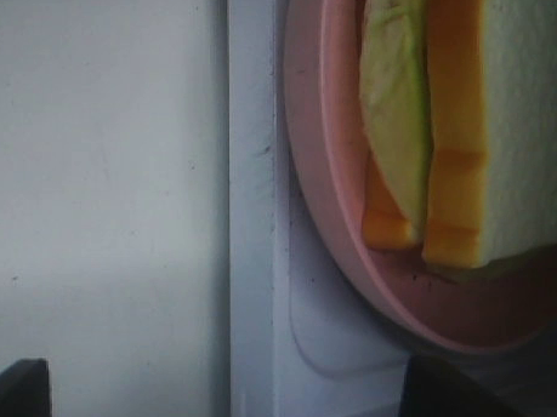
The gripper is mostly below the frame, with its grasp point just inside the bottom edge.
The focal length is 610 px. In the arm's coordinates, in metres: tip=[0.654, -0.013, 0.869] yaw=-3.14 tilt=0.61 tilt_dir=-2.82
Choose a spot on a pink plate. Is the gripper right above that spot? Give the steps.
Pink plate: at (473, 316)
Going straight down, the gripper lands at: (29, 277)
Error right in the image ≈ 0.153 m
Error up in the image ≈ -0.019 m
Image right, in the arm's axes = (cos(yaw), sin(yaw)) = (cos(-3.14), sin(-3.14)) = (-1.000, -0.002)
Image up, in the arm's axes = (-sin(yaw), cos(yaw)) = (0.002, -1.000)
Move = error right * image right + error up * image up = 0.153 * (-1.000, -0.002) + (-0.019) * (0.002, -1.000) = (-0.153, 0.019) m
Target = tip + move = (0.654, -0.013) + (-0.153, 0.019) = (0.501, 0.006) m
Distance to move = sqrt((-0.153)^2 + 0.019^2) = 0.154 m
Lined up (within 0.02 m)? 0.154 >= 0.02, so no
